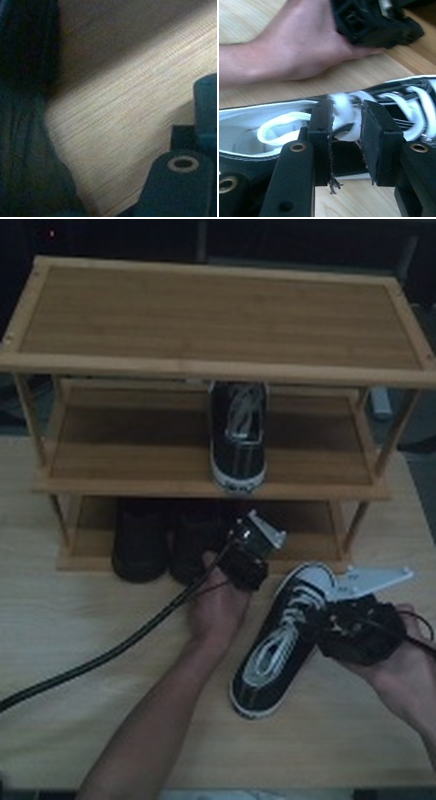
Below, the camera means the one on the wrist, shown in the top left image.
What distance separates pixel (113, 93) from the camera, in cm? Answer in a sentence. The depth is 13.4 cm.
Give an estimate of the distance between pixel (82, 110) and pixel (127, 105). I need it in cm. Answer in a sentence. It's about 1.6 cm.
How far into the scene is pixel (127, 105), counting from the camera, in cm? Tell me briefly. Estimated at 13.0 cm.
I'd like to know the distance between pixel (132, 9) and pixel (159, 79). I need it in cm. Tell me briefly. About 3.7 cm.
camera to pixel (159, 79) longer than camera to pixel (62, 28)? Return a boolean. False
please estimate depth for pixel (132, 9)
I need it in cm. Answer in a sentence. It's roughly 15.0 cm from the lens.
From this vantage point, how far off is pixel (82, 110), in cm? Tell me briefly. About 13.6 cm.
